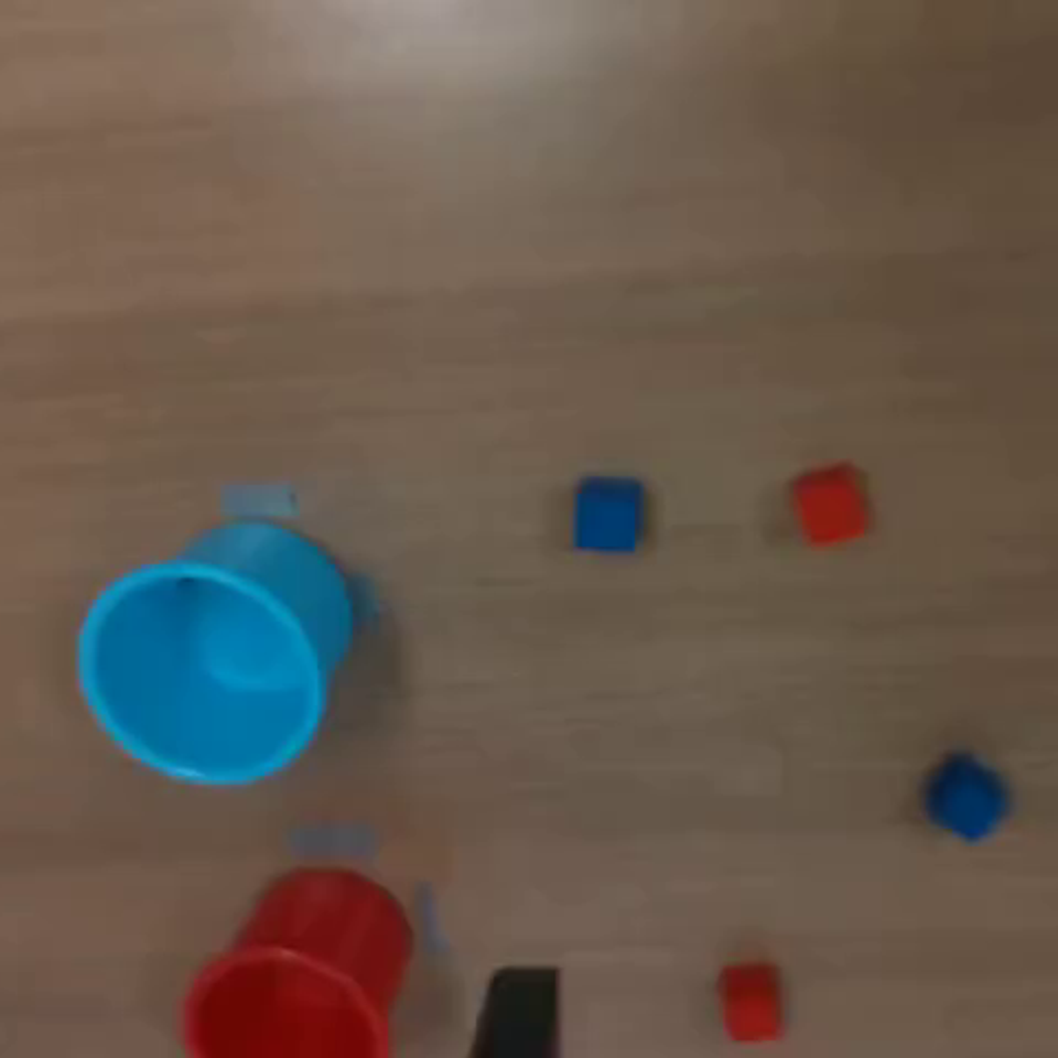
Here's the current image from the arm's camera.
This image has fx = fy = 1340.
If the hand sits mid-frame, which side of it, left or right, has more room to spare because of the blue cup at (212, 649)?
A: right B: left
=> A
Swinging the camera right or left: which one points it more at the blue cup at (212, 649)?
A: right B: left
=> B
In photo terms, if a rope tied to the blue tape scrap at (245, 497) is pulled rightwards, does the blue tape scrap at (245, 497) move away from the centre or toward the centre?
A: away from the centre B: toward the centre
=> B
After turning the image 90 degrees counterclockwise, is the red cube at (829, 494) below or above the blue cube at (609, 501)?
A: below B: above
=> B
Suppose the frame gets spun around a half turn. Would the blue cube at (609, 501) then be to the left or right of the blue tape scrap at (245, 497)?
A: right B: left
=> B
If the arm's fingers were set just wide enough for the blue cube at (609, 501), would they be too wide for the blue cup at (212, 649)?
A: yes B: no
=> B
